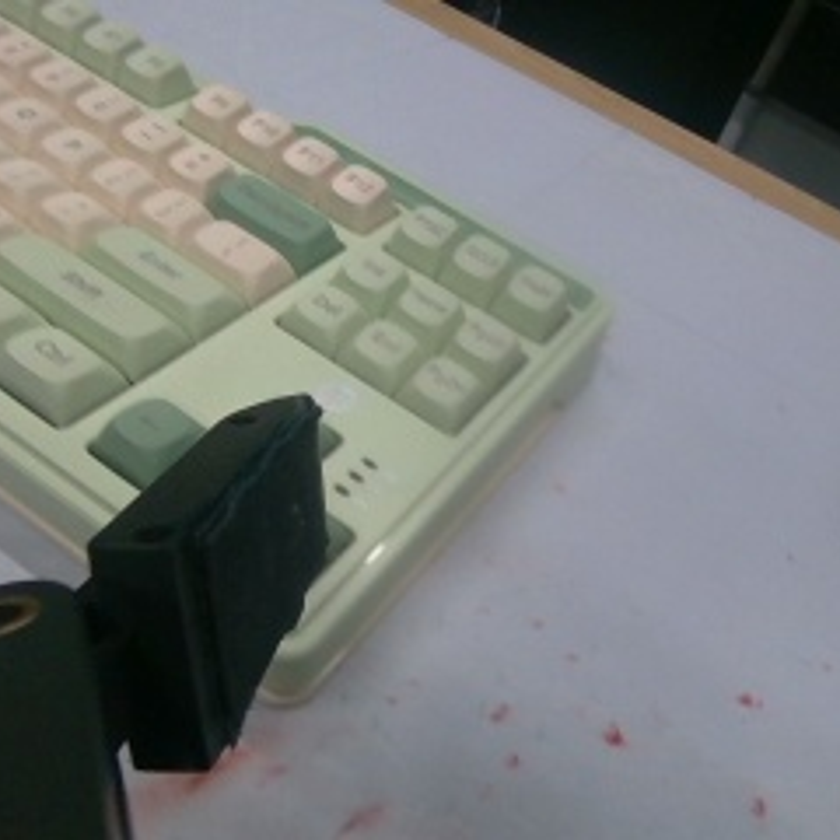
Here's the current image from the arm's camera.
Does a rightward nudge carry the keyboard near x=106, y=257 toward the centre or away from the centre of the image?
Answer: toward the centre
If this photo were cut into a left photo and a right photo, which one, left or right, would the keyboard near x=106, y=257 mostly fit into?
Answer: left
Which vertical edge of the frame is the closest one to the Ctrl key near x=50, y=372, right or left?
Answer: left
